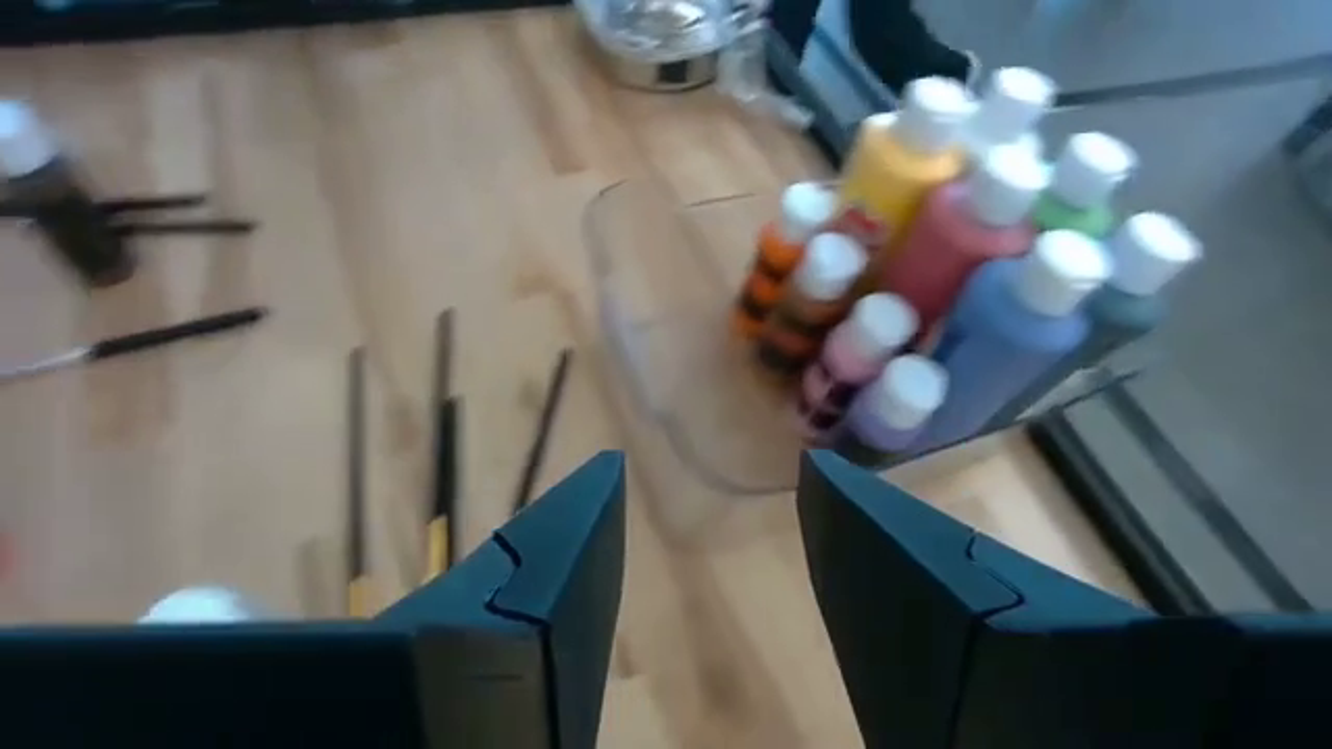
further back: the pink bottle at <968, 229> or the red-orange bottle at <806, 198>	red-orange bottle
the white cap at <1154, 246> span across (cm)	3.6
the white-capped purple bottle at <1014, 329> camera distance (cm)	26.7
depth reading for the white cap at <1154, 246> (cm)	26.9
